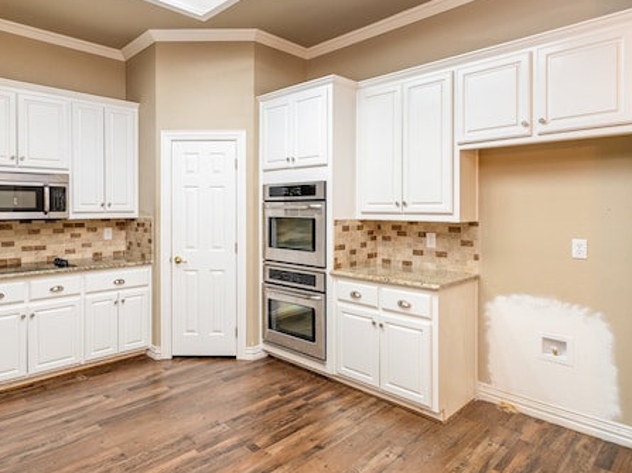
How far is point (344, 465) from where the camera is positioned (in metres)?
2.46

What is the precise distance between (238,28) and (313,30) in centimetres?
67

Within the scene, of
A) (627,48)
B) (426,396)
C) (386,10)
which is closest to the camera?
(627,48)

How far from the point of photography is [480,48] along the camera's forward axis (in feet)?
10.5

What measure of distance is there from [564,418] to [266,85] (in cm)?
344

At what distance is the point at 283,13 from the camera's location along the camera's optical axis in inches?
138

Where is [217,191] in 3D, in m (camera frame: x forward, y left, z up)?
(3.92, 0.91, 0.42)

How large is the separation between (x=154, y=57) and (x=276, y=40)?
113 cm

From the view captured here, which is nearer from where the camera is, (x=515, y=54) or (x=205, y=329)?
(x=515, y=54)

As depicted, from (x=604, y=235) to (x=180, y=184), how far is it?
126 inches

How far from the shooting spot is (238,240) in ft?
12.9

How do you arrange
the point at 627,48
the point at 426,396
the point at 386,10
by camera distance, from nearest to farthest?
the point at 627,48 → the point at 426,396 → the point at 386,10

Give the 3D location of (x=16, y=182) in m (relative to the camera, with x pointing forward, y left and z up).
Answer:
(3.25, 2.36, 0.42)

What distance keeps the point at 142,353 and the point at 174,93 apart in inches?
95.3

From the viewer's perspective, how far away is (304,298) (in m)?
3.67

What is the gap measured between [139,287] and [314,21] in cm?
282

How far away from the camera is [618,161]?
272 cm

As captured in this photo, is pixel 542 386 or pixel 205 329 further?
pixel 205 329

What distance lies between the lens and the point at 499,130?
9.35 feet

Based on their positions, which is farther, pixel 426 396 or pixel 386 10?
pixel 386 10

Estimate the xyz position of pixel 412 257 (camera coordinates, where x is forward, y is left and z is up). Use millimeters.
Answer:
(3629, -770, -166)

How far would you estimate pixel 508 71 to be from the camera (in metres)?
2.79

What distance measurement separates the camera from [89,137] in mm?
3719
